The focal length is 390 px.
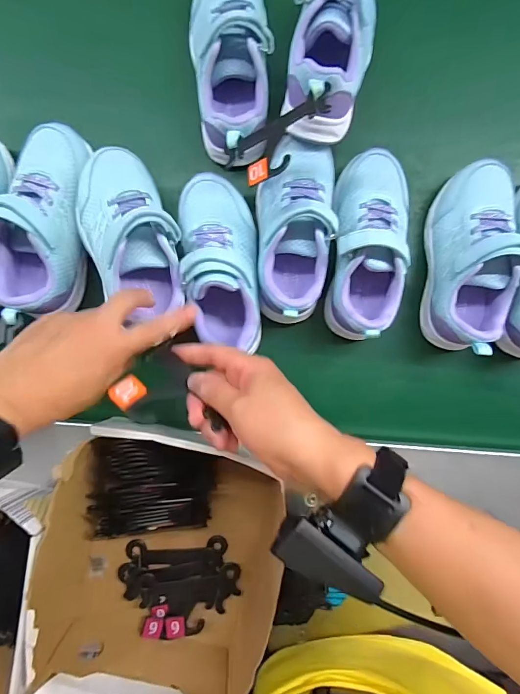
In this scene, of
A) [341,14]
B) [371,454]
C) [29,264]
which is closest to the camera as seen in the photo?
[371,454]

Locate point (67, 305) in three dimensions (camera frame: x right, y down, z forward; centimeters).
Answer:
(-19.6, -4.3, 39.7)

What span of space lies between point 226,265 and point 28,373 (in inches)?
6.86

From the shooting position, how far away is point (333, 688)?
1.028ft

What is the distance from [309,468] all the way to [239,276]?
0.179 metres

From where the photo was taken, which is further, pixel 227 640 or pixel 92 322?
pixel 227 640

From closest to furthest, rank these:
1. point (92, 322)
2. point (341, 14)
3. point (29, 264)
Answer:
point (92, 322) → point (341, 14) → point (29, 264)

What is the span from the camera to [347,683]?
0.320 meters

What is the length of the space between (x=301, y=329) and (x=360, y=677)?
31.7cm

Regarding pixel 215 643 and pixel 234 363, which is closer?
pixel 234 363

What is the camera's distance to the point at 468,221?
0.380 m

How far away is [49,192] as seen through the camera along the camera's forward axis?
0.366m

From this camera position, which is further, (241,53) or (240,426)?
(241,53)

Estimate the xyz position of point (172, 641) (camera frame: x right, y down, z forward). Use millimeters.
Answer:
(-92, 309, 410)

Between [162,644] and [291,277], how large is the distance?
0.403 meters

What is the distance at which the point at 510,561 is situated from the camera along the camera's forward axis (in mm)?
213

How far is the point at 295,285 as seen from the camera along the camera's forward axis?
40.6cm

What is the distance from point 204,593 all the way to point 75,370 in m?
0.287

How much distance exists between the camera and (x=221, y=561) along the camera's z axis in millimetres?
408

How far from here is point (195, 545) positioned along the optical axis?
0.408 metres

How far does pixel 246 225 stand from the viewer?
382 millimetres

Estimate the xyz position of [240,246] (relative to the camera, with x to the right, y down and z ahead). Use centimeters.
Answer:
(-1.9, -9.7, 37.5)

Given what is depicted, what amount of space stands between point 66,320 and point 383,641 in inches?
16.74
